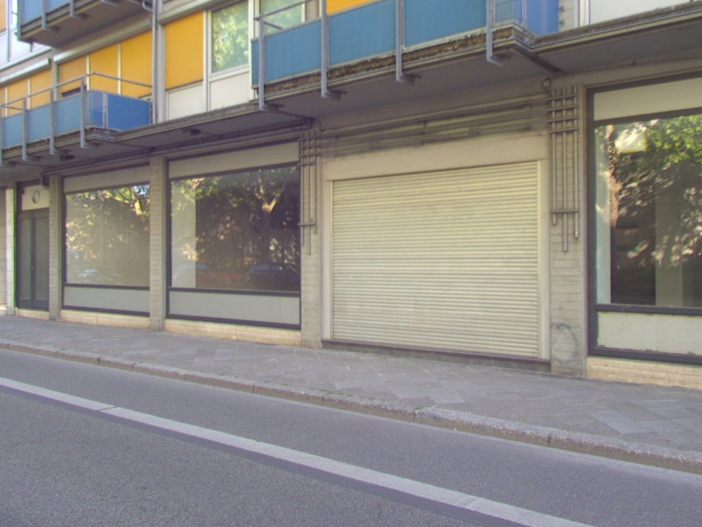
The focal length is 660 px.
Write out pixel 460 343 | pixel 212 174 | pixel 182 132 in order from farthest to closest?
pixel 212 174 → pixel 182 132 → pixel 460 343

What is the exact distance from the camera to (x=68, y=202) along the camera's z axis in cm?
1534

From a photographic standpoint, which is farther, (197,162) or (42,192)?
(42,192)

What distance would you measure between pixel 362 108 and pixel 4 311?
41.6 ft

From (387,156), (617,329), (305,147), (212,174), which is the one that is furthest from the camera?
(212,174)

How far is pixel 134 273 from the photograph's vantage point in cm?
1686

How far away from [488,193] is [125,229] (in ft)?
35.8

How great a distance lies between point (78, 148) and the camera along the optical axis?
40.4ft

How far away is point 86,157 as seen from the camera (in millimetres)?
13656

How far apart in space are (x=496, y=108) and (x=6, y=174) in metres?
12.6

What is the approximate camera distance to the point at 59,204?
15.2m

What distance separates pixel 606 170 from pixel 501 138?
1304mm

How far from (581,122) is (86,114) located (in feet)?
28.0

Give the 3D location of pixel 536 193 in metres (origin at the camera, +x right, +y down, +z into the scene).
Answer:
(2.29, -0.85, 8.51)

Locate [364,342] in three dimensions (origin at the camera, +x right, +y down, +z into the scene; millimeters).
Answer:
(179, 1132, 9998)

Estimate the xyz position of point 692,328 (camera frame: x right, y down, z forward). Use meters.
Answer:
(3.64, 0.68, 7.55)

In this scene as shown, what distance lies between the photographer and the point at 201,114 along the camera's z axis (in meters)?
12.2

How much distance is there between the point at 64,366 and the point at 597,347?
7652mm

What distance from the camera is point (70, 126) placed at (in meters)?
12.2

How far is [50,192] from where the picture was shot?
602 inches

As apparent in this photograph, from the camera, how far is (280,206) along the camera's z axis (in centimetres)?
2146

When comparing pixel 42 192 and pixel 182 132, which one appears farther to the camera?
pixel 42 192

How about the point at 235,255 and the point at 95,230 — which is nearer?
the point at 95,230
